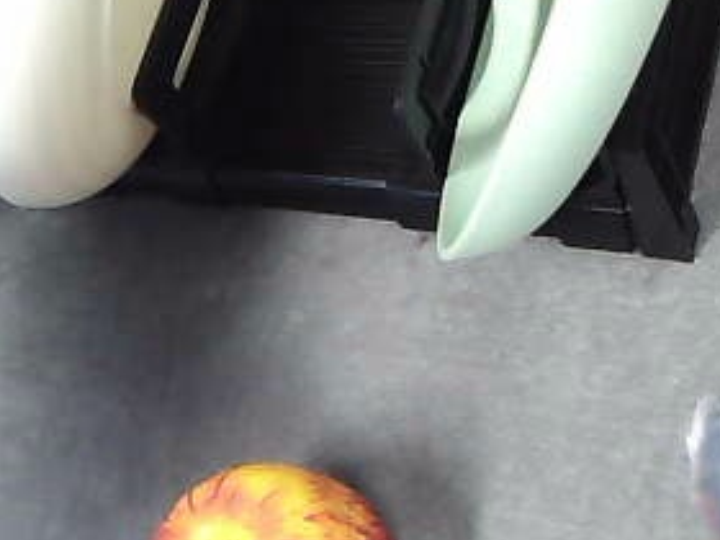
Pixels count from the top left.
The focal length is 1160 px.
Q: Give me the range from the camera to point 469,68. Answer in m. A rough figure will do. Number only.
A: 0.41
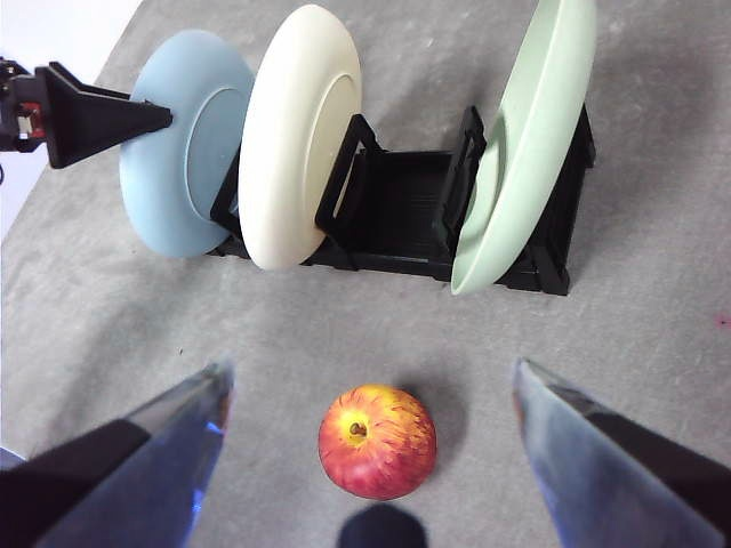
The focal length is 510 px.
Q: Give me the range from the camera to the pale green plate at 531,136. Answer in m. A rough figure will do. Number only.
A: 0.23
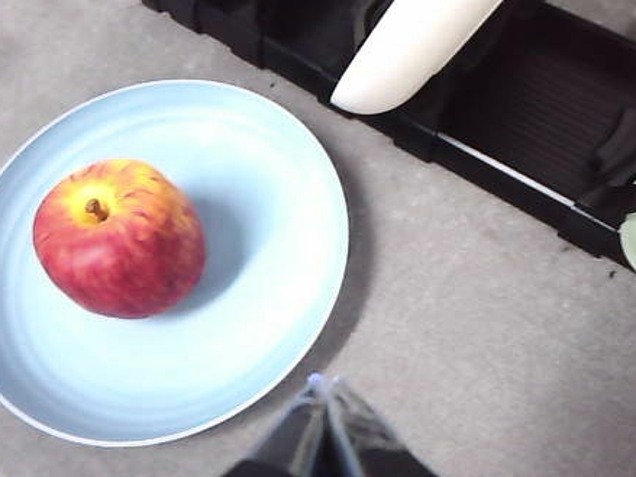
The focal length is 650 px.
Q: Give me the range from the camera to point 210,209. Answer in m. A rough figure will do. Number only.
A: 0.36
